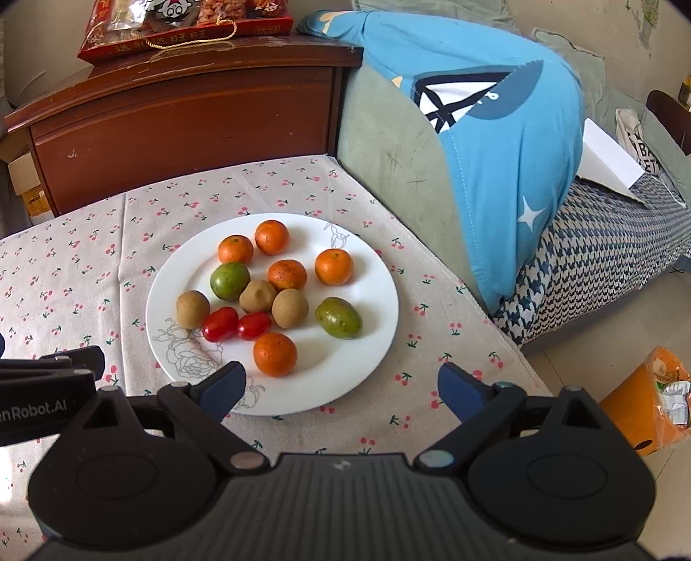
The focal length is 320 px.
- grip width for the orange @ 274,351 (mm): 29
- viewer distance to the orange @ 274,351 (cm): 20
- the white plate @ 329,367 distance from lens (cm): 21
